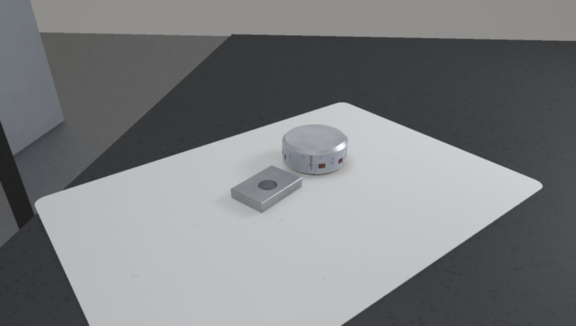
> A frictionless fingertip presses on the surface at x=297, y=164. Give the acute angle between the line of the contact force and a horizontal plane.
0°
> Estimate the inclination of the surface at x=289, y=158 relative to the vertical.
0°
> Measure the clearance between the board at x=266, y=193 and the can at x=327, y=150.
0.7 inches
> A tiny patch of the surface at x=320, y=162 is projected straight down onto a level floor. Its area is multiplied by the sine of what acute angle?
0°
